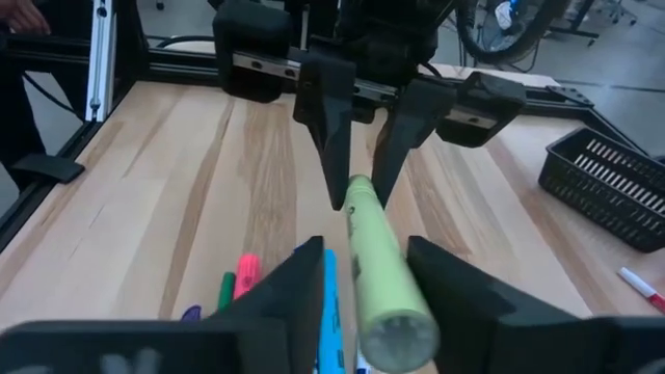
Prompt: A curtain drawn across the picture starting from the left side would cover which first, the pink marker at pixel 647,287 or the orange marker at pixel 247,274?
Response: the orange marker

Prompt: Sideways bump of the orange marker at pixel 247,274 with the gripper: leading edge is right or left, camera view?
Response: left

